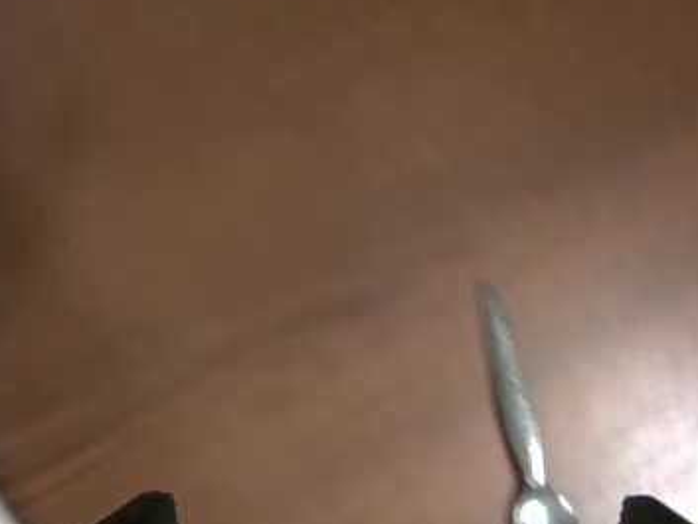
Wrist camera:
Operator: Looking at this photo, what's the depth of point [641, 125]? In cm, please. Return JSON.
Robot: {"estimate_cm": 27.5}
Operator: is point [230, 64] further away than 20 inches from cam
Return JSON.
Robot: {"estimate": false}
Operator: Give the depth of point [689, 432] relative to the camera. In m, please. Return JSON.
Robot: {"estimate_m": 0.275}
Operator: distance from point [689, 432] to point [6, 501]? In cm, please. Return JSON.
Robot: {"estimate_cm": 29.0}
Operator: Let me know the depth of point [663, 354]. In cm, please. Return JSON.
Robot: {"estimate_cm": 27.4}
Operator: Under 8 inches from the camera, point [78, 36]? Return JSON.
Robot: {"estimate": false}
